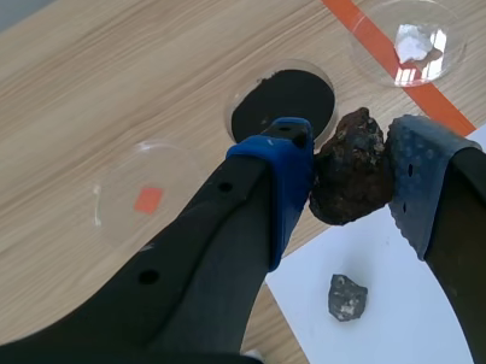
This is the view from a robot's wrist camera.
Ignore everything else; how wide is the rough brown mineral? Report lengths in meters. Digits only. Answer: 0.023
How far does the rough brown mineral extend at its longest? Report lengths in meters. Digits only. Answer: 0.033
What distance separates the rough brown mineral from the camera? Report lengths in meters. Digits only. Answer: 0.139
